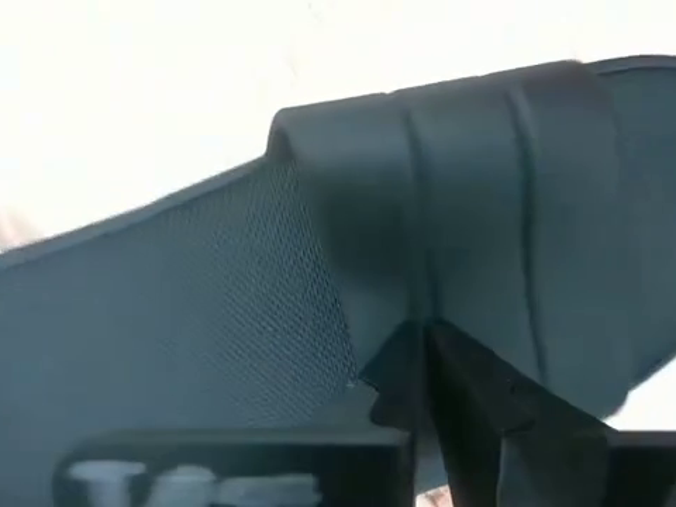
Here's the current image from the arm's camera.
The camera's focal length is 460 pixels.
From the camera, how far is the surface at (368,313)? A rough figure will do. Write numbers in words.
One hundred twenty-four millimetres.
Give an estimate of the distance between the surface at (475,206) and the surface at (192,93). A rough figure will do. Write numbers in words.
Eighty-seven millimetres.
From where this photo was taken, how far away is the surface at (106,328)? A rough figure will do. Write numbers in words.
One hundred thirty millimetres.
Find the depth of the surface at (483,331). A rough figure will do. Write numbers in words.
One hundred twenty-seven millimetres.
What depth does the camera see the surface at (421,288) at? A rough figure will do. Write numbers in words.
One hundred twenty-four millimetres.
